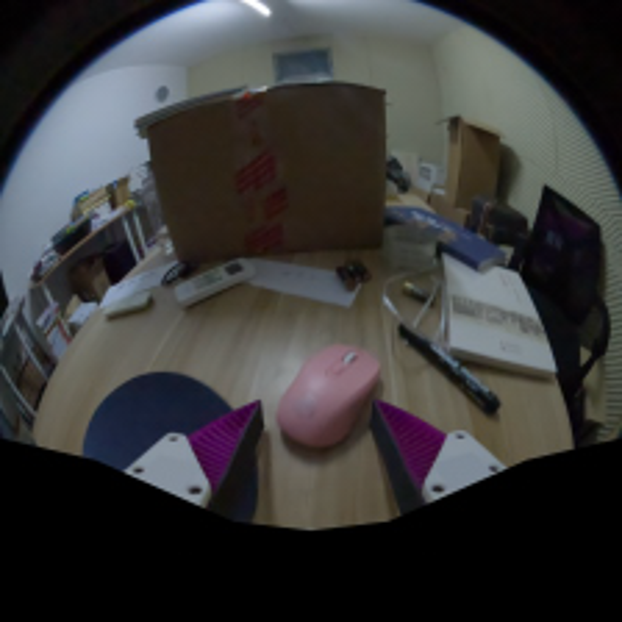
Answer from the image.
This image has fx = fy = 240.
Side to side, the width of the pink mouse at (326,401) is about 0.06 m.
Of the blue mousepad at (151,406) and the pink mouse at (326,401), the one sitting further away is the blue mousepad.
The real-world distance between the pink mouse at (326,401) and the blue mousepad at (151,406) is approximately 0.19 m.
